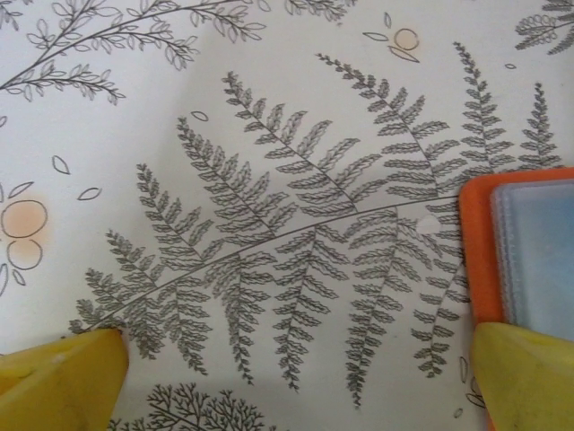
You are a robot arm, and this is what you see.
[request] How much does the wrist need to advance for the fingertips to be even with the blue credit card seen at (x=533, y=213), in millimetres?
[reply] Approx. 18 millimetres.
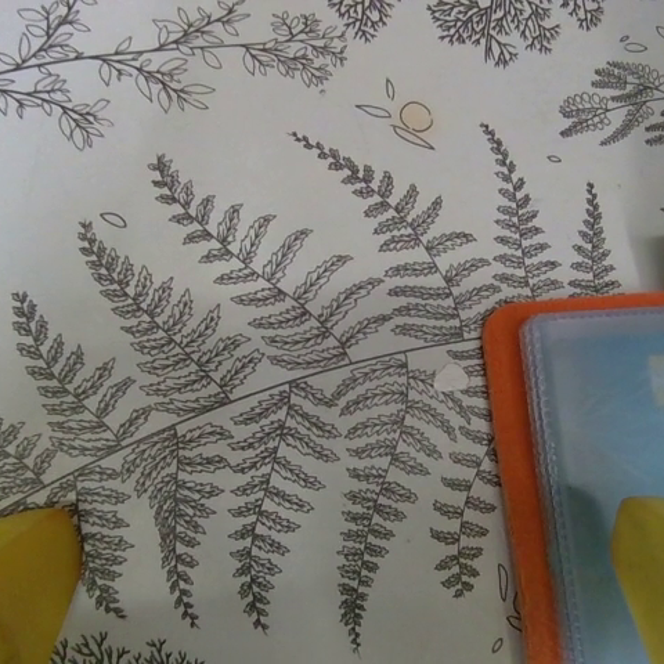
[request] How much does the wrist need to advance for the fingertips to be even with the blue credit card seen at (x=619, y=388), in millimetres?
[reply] Approx. 25 millimetres.
